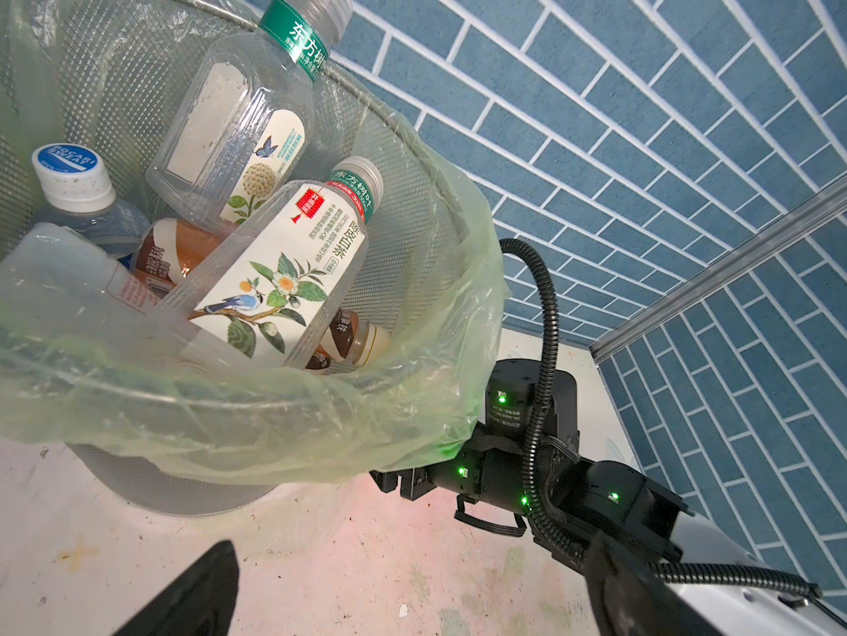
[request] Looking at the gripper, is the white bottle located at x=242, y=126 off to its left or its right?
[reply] Left.
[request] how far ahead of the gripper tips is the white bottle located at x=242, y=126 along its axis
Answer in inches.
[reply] 8.3 in.
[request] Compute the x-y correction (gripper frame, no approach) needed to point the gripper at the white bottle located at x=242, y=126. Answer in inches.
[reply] 4.3 in to the left; 4.1 in up.
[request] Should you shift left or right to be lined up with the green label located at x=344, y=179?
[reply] Left.
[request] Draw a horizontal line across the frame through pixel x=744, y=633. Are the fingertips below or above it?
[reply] Above.
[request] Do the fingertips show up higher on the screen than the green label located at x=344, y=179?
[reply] No.
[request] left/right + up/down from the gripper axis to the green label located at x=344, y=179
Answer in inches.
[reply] 1.7 in to the left; 2.9 in up.
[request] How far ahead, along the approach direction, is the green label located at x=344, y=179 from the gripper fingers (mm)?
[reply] 206 mm.
